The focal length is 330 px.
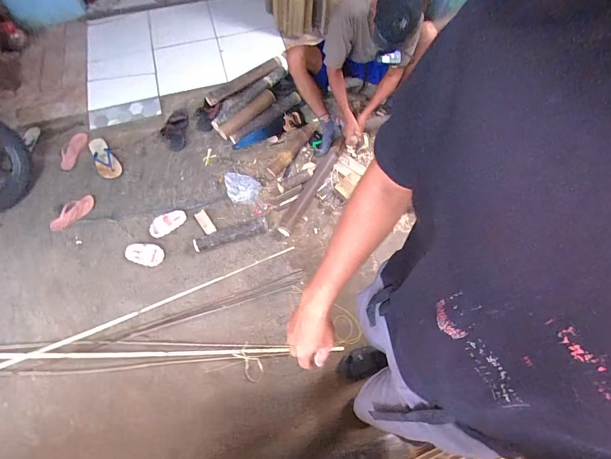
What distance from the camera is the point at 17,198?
1.687 m

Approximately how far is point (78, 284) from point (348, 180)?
1391 mm

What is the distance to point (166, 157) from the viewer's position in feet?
5.953

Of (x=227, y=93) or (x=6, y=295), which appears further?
(x=227, y=93)

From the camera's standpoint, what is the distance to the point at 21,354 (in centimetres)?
139.3

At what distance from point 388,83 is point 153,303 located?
1.505 metres

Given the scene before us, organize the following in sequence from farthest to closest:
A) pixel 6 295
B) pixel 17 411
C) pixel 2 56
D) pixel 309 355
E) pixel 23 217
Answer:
pixel 2 56, pixel 23 217, pixel 6 295, pixel 17 411, pixel 309 355

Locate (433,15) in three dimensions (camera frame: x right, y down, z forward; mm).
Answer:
(695, -1163, 1801)

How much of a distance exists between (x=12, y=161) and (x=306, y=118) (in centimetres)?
153.5

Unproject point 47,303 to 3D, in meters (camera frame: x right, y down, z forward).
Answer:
(-1.170, 0.337, 1.497)

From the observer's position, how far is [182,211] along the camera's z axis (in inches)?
66.40

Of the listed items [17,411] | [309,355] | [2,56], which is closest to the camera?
[309,355]

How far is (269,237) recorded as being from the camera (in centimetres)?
161.1

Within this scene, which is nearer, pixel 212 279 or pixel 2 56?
pixel 212 279

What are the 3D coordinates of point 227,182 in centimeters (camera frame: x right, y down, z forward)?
(-40.3, -24.3, 171.4)

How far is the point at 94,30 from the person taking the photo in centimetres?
201.2

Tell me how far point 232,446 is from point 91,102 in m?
2.184

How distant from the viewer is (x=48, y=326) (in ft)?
4.766

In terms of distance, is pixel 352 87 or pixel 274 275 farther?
pixel 352 87

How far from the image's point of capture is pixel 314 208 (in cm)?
165.5

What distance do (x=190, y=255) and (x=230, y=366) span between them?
0.559 meters

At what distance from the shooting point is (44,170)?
5.674 feet

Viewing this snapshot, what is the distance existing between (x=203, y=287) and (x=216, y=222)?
33.7cm
